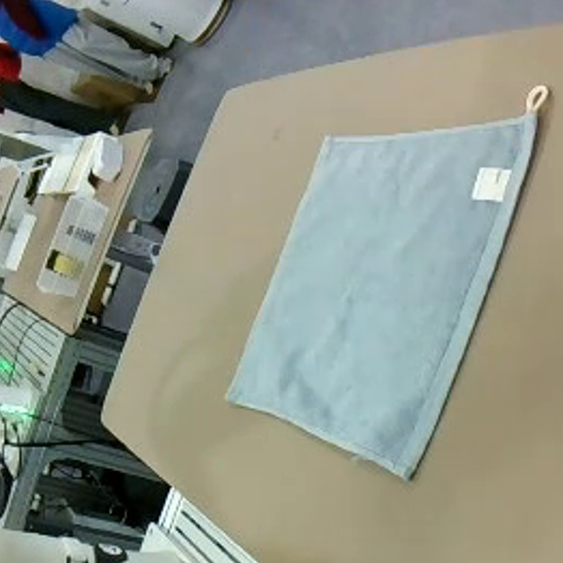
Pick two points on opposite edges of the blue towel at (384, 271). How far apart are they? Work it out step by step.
Physical size ≈ 33.4 cm
Opposite edges: (321, 436), (438, 131)
Apparent size = √((438 - 321)² + (436 - 131)²) = 327 px
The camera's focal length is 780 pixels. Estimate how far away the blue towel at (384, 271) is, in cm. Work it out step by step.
Distance = focal length · physical size / apparent size = 780 · 33.4 / 327 = 79.7 cm
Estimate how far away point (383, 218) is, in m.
0.795
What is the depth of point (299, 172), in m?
0.963
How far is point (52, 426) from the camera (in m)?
2.104
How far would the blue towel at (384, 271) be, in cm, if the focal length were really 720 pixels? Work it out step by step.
Distance = focal length · physical size / apparent size = 720 · 33.4 / 327 = 73.5 cm
